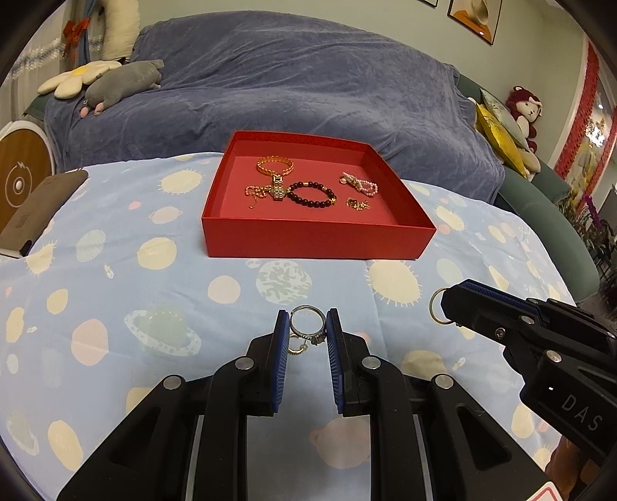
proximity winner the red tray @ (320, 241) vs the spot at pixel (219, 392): the spot at pixel (219, 392)
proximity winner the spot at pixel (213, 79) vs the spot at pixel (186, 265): the spot at pixel (186, 265)
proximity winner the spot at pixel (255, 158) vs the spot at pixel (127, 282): the spot at pixel (127, 282)
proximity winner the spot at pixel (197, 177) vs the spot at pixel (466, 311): the spot at pixel (466, 311)
